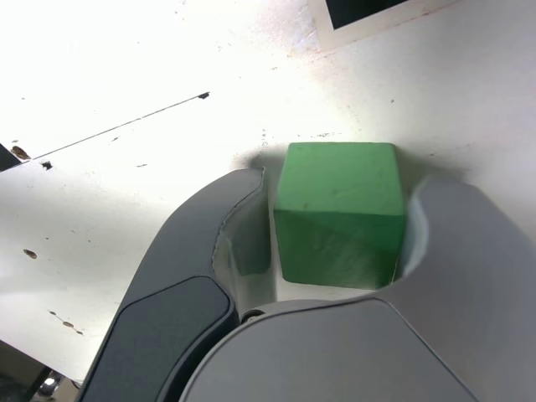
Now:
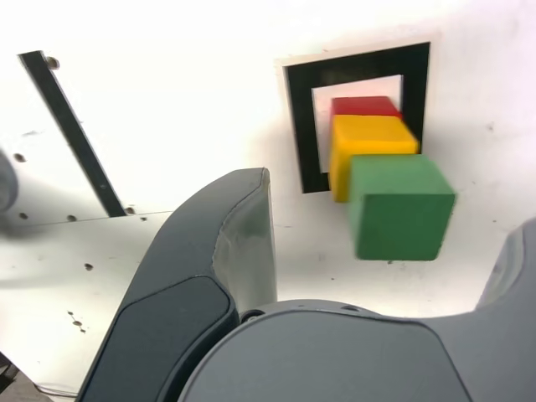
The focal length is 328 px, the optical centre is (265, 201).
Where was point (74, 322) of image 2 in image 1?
[64, 323]
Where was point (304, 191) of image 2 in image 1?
[338, 19]
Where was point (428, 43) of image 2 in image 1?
out of view
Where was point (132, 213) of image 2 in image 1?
[25, 156]
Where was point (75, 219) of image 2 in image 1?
out of view
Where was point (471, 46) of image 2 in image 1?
out of view
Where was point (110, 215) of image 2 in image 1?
out of view
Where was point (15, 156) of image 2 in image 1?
out of view
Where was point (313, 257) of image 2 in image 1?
hidden
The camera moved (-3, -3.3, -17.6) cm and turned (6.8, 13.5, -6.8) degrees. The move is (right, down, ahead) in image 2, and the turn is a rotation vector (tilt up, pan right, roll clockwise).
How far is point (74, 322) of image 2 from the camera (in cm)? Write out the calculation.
Same point in image 1: (64, 323)
Lens distortion: small
Without the rotation = (64, 323) rotated by (-6.8, -13.5, 6.8) degrees = (-101, 365)
Parallax in x = -101 - 74 = -175 px
Pixels from centre = -101 - 265 = -366 px
Depth = (focal length * move right - pixels from centre * move ahead) / parallax = (328 * (-3) - (-366) * (-17.6)) / (-175) = (-984 - 6441.6) / (-175) = -7425.6 / (-175) = 42.4 cm
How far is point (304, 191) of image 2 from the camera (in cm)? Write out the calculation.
Same point in image 1: (338, 19)
Lens distortion: small
Without the rotation = (338, 19) rotated by (-6.8, -13.5, 6.8) degrees = (275, 76)
Parallax in y = 76 - 191 = -115 px
Pixels from centre = 76 - 201 = -125 px
Depth = (focal length * move down - pixels from centre * move ahead) / parallax = (328 * (-3.3) - (-125) * (-17.6)) / (-115) = (-1082.4 - 2200) / (-115) = -3282.4 / (-115) = 28.5 cm
